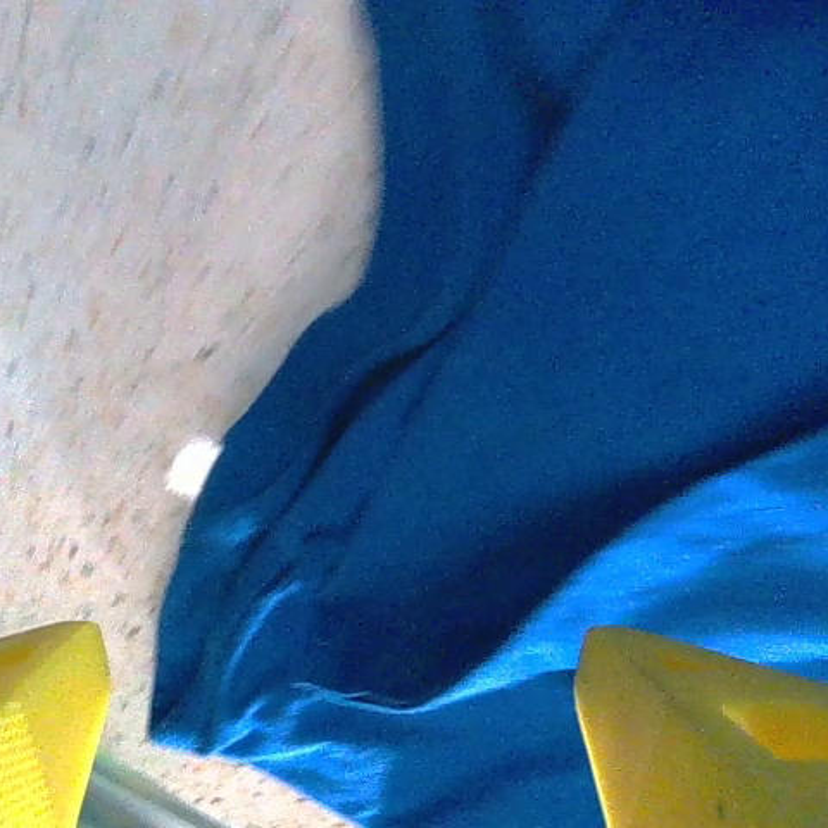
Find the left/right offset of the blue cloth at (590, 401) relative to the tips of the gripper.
2 in right
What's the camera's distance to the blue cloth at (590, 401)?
6 in
